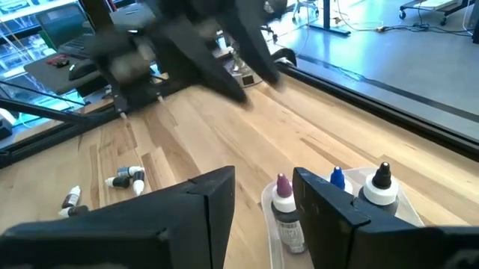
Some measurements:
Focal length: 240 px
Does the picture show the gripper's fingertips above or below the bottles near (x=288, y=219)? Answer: In the picture, the gripper's fingertips are above the bottles near (x=288, y=219).
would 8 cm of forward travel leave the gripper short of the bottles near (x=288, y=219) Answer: Yes
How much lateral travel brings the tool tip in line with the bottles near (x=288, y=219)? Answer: My estimate is 3.4 cm right.
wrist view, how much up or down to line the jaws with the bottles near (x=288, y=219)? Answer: Approximately 10.9 cm down.
